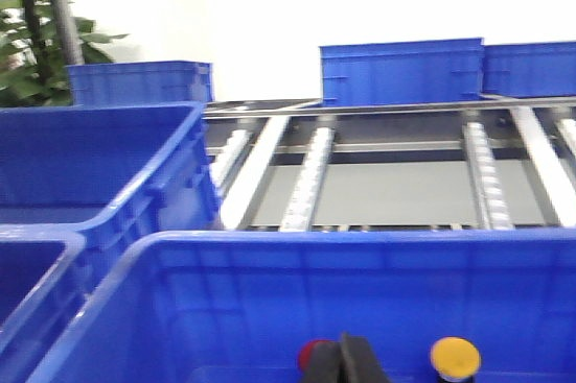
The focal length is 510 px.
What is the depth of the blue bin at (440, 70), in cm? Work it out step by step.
Physical size ≈ 42.4 cm
Edges: (323, 77), (481, 69)
Size in pixels = sqrt((481 - 323)^2 + (77 - 69)^2) = 158 px
Depth = focal length * physical size / size in pixels = 510 * 42.4 / 158 = 136.9 cm
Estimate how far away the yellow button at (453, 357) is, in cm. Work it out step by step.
Physical size ≈ 3.9 cm
Edges: (431, 357), (480, 357)
Size in pixels = 480 - 431 = 49 px
Depth = focal length * physical size / size in pixels = 510 * 3.9 / 49 = 40.6 cm
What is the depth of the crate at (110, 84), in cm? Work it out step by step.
Physical size ≈ 47.8 cm
Edges: (71, 86), (210, 80)
Size in pixels = sqrt((210 - 71)^2 + (86 - 80)^2) = 139 px
Depth = focal length * physical size / size in pixels = 510 * 47.8 / 139 = 175.4 cm
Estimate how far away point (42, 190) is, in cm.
82.6
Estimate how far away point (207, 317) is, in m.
0.490
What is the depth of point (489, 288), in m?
0.433
